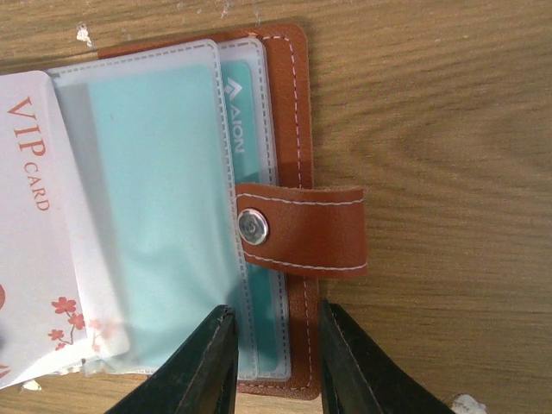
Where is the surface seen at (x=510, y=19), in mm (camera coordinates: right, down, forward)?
(53, -43, 77)

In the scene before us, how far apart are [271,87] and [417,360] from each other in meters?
0.084

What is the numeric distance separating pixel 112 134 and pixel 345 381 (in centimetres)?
8.4

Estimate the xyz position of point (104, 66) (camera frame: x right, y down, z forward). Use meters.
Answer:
(-0.045, -0.037, 0.088)

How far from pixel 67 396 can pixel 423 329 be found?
5.00 inches

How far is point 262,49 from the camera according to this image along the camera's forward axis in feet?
0.267

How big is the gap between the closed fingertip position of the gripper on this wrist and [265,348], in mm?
8

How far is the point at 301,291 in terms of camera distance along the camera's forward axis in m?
0.093

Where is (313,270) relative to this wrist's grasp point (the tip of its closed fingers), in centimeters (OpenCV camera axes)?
(0.8, -1.8, -1.4)

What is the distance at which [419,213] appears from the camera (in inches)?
3.45

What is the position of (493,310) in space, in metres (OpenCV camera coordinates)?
(0.057, 0.027, 0.087)

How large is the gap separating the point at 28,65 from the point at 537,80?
0.143 metres

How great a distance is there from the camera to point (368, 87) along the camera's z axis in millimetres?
85

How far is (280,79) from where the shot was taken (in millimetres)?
83

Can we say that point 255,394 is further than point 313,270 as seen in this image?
Yes

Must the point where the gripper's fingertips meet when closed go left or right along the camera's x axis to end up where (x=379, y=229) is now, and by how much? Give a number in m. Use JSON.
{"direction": "right", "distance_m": 0.027}

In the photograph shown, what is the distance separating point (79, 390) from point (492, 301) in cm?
13.9

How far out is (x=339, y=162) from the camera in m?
0.090

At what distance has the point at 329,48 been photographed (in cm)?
8.6

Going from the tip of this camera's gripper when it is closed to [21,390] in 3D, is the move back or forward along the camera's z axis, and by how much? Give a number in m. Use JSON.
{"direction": "forward", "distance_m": 0.032}

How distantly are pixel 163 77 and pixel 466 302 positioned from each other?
0.097 m

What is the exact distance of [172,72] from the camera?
8.3 cm

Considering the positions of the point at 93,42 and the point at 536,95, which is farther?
the point at 93,42

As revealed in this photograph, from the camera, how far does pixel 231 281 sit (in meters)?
0.093

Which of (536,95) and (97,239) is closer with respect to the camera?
(536,95)
